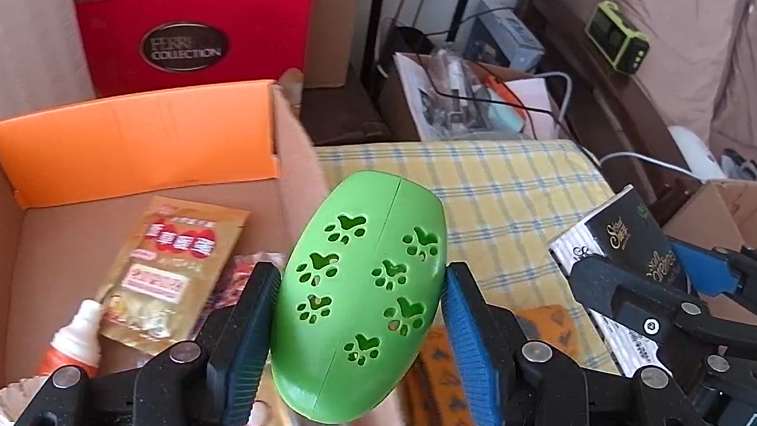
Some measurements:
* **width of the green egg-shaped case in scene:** 0.041 m.
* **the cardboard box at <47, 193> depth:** 0.267 m.
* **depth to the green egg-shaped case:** 0.102 m.
